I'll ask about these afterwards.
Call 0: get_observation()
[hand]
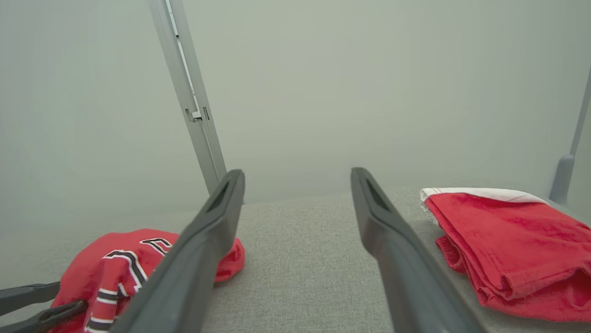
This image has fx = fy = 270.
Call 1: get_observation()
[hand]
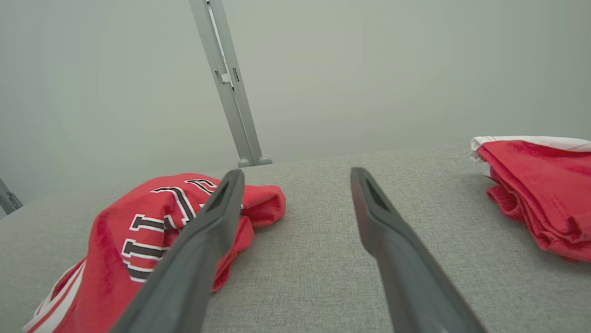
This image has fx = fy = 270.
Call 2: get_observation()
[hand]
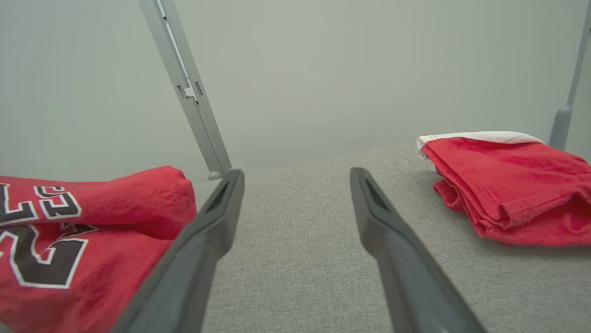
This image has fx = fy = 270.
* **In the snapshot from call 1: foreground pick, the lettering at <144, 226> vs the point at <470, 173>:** The lettering at <144, 226>.
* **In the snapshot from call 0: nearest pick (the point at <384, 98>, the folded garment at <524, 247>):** The folded garment at <524, 247>.
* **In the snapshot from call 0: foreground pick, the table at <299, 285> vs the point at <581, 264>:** The point at <581, 264>.
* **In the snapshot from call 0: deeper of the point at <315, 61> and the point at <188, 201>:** The point at <188, 201>.
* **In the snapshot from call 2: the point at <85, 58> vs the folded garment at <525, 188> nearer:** The folded garment at <525, 188>.
